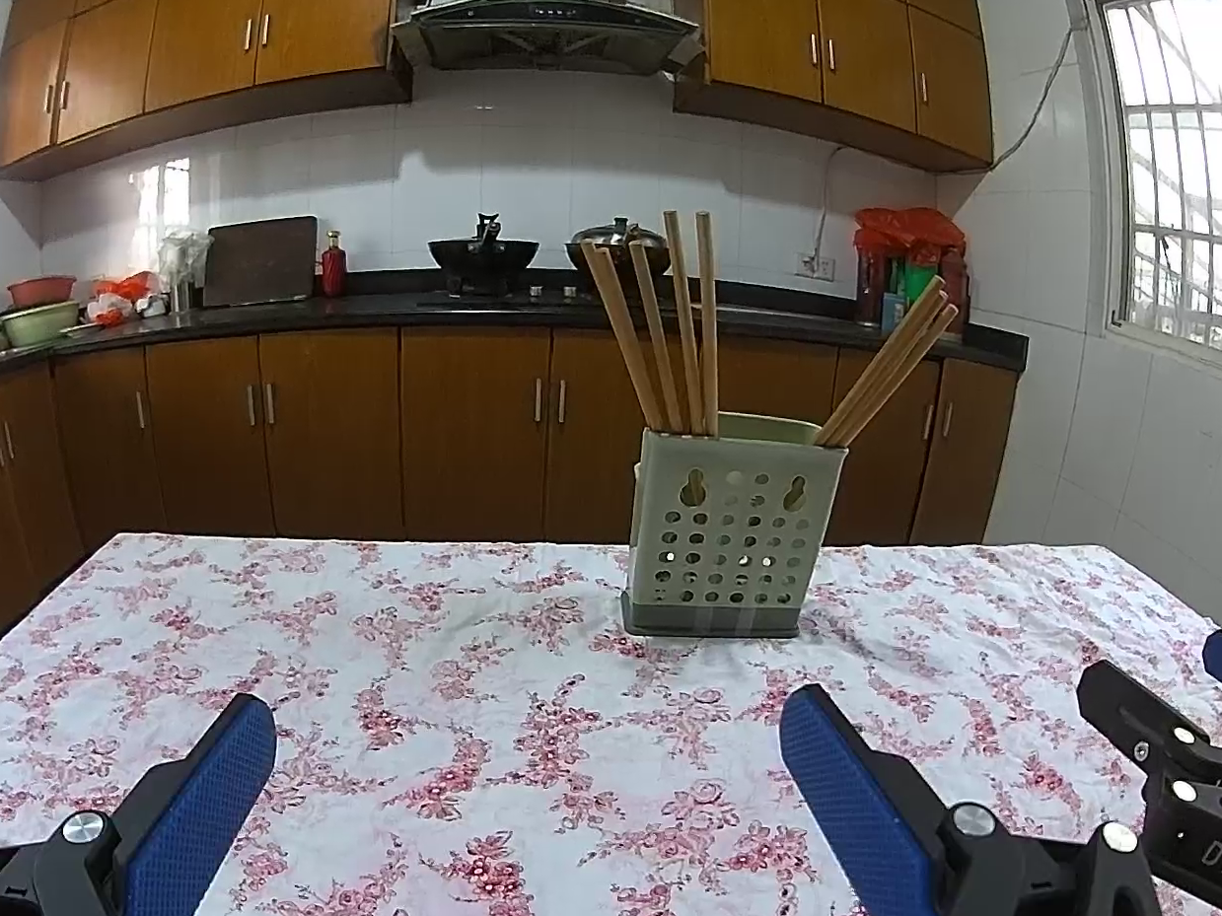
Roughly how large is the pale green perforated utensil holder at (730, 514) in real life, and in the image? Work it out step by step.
Real span ≈ 15.5 cm
Edges: (722, 636), (746, 415)
Span in the image = √((746 - 722)² + (636 - 415)²) = 222 px
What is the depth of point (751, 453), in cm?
34.9
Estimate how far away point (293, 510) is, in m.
1.599
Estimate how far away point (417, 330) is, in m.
1.432
